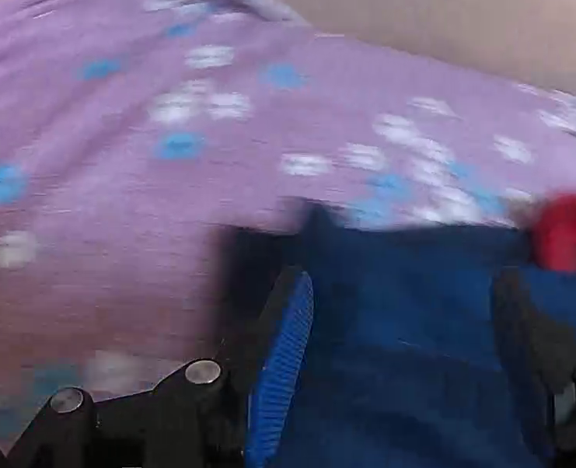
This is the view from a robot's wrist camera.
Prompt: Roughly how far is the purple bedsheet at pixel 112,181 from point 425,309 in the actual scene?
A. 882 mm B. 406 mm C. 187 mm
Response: C

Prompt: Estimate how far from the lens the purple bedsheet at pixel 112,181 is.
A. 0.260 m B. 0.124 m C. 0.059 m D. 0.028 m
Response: A

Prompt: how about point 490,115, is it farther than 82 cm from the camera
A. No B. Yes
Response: A

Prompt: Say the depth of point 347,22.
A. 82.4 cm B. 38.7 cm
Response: B

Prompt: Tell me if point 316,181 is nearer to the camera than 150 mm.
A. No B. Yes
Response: A

